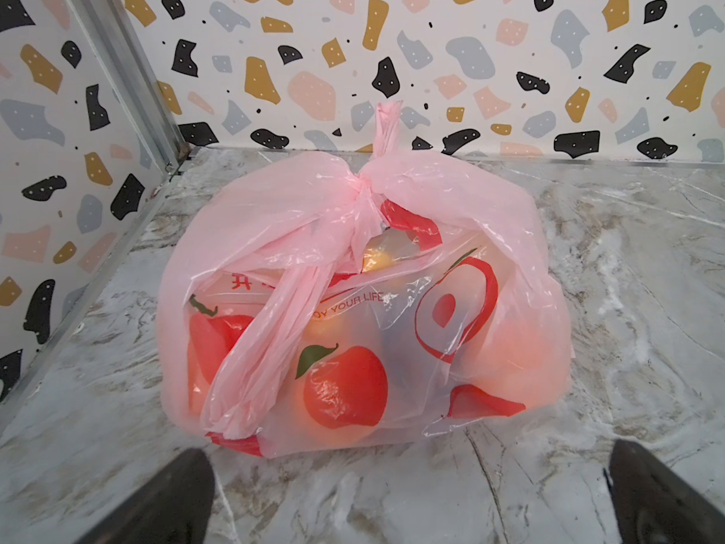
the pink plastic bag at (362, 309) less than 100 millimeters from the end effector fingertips No
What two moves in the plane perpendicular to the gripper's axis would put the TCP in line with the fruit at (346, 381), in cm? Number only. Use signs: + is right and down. (-3.9, 9.6)
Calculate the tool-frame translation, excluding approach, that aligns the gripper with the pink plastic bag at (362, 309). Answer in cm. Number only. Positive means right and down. (-3.3, 7.7)
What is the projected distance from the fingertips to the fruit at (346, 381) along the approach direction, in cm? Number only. 12.8
